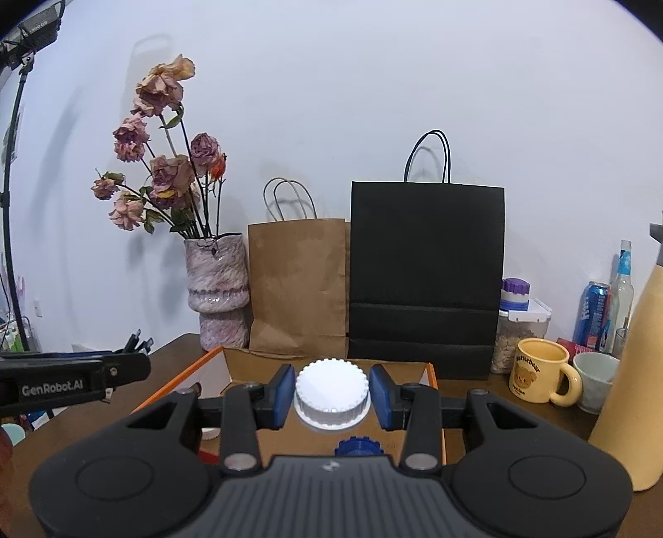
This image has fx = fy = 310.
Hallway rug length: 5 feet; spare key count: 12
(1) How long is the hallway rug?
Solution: The hallway rug is 5 feet long.
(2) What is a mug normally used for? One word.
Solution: Drinking
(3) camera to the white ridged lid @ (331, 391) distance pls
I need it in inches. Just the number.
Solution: 5.2
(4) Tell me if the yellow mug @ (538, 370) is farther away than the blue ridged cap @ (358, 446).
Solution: yes
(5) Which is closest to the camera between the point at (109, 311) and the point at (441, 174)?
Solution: point at (441, 174)
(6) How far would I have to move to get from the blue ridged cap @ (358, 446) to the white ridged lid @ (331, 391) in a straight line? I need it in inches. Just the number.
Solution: 8.9
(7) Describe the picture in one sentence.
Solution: A gripper holds a white ridged lid above an open box on a brown table, with paper bags, a vase of flowers, a mug and other items in front of a pale wall.
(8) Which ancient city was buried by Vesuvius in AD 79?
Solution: Pompeii
